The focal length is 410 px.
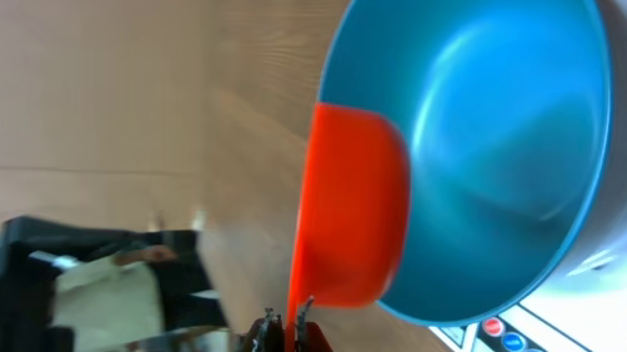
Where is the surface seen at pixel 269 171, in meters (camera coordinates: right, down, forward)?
(-0.066, -0.006, 0.596)

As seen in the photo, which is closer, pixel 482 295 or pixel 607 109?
pixel 607 109

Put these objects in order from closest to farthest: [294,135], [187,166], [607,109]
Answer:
1. [607,109]
2. [294,135]
3. [187,166]

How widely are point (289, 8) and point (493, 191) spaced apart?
16.71 inches

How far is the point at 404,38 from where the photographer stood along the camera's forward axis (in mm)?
234

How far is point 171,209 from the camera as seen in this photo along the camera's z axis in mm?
985

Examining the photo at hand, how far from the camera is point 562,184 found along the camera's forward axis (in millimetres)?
182

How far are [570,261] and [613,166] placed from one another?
34 mm

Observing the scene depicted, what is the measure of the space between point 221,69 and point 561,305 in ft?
2.52

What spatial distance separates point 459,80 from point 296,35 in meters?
0.33

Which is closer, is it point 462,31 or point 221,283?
point 462,31

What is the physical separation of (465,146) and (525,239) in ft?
0.20

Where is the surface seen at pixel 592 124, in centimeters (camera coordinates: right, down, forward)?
(11.4, -2.1, 17.0)

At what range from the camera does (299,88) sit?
51.4cm

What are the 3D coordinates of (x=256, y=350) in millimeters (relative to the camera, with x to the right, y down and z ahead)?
(-11, 32, 74)

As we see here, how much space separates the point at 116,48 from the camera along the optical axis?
0.81m

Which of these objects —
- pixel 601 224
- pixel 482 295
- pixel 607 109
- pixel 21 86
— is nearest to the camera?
pixel 607 109

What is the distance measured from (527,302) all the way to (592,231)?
10.3cm

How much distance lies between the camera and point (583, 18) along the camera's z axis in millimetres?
170

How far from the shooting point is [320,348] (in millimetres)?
76

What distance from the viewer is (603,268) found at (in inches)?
7.10

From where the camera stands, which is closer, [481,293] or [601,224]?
[601,224]

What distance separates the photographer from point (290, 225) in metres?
0.53
